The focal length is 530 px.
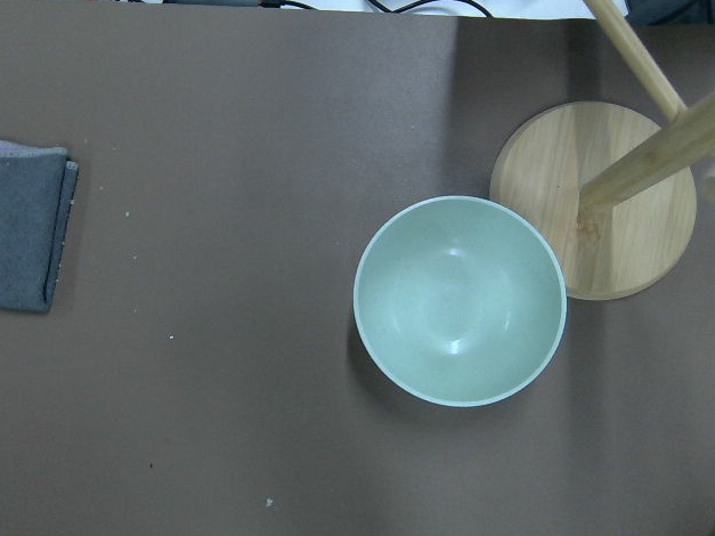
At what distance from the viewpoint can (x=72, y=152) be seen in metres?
0.41

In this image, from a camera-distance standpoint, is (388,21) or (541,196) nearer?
(541,196)

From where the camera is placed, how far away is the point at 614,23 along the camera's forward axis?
0.25 m

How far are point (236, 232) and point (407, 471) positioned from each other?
0.22 m

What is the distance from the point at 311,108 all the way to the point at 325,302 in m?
0.15

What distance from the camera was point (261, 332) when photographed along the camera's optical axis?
15.39 inches

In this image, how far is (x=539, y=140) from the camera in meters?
0.39

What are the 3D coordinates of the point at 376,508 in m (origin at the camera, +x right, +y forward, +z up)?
(0.014, 0.371, -0.169)

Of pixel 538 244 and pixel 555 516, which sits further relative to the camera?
pixel 555 516

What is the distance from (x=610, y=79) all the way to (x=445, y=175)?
0.15 metres

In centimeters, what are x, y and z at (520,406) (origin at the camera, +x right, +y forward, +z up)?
(11.7, 37.8, -9.9)

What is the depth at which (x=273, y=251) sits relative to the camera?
15.72 inches

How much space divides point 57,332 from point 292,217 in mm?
196

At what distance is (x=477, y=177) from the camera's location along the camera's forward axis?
0.40m

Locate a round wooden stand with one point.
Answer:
(642, 200)

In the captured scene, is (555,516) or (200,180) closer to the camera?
(555,516)

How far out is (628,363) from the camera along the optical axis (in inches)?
14.96

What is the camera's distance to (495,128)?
407mm
